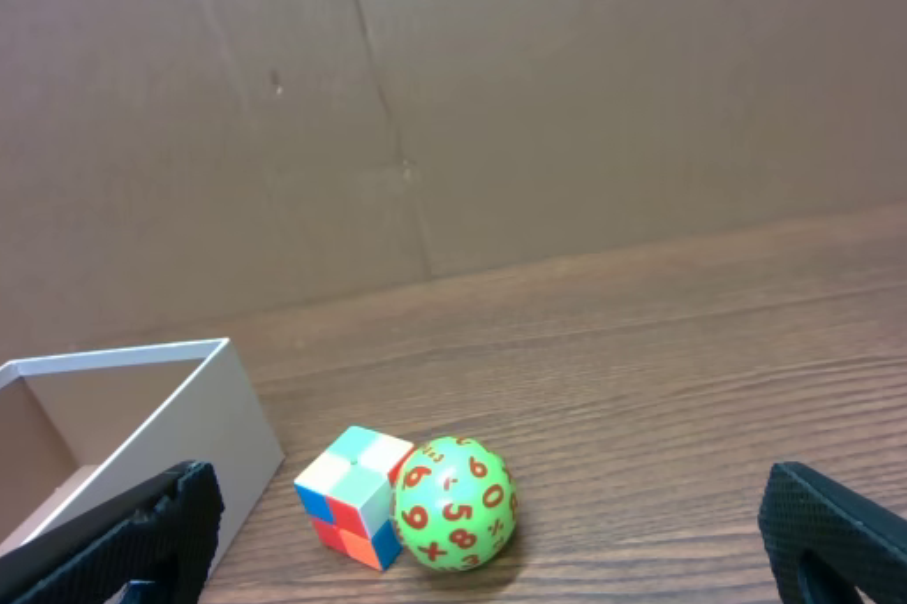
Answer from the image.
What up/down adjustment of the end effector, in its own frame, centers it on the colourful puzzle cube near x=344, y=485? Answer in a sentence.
The up/down move of the end effector in its own frame that lines it up with the colourful puzzle cube near x=344, y=485 is 0.152 m down.

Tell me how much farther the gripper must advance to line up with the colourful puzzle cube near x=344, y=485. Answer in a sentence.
Projected onto the approach axis, the distance from the fingertips to the colourful puzzle cube near x=344, y=485 comes to 0.161 m.

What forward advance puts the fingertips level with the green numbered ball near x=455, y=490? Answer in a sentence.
Only counting the approach direction, the green numbered ball near x=455, y=490 is forward of the fingertip plane by 0.137 m.

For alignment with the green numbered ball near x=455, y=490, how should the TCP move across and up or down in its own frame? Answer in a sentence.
To center the green numbered ball near x=455, y=490 on the tool axis, the gripper moves 0.014 m left and 0.132 m down.

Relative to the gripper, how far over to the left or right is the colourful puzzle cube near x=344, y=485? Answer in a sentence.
Measured sideways from the fingers, the position of the colourful puzzle cube near x=344, y=485 is 0.075 m left.

